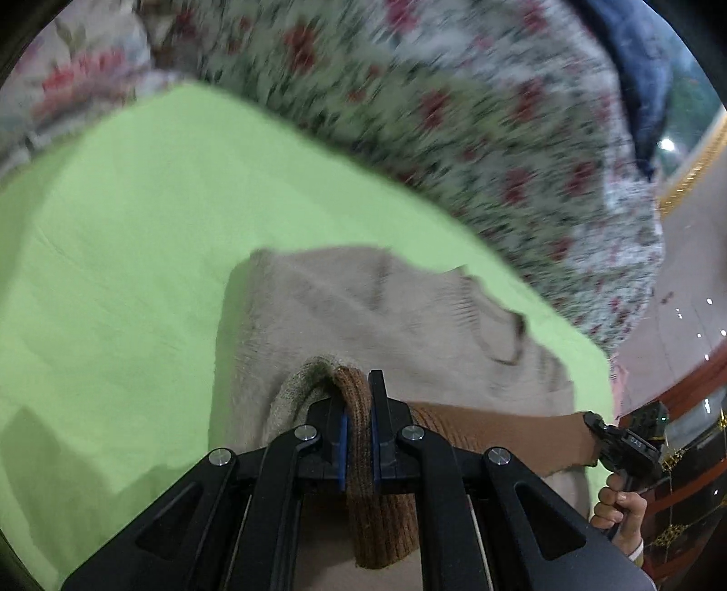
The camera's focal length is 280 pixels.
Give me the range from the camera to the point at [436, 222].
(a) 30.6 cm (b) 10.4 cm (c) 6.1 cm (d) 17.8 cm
a
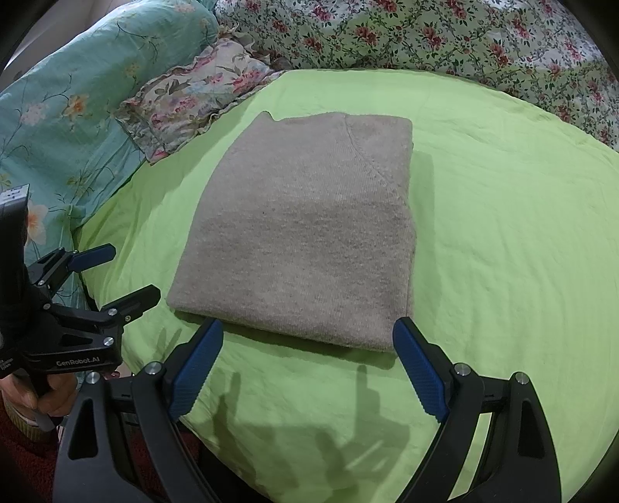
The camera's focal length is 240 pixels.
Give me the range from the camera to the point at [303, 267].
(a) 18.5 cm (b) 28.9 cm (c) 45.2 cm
a
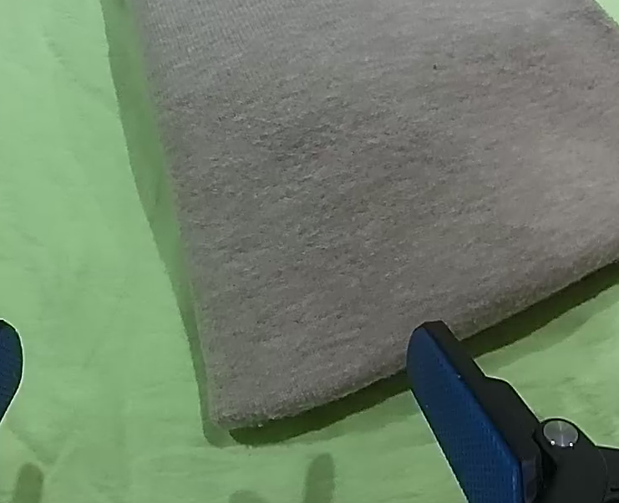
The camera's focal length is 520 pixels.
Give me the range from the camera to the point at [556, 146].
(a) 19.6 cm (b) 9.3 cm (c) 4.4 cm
a
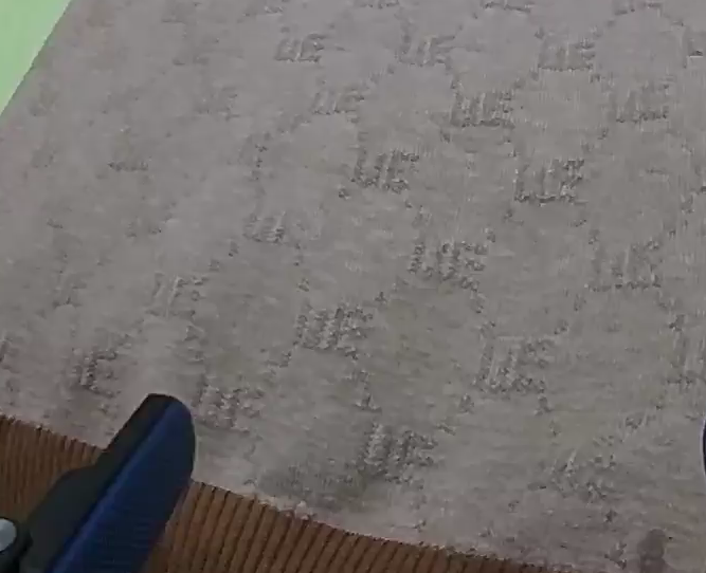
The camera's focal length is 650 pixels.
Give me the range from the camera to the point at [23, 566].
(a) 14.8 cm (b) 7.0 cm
b
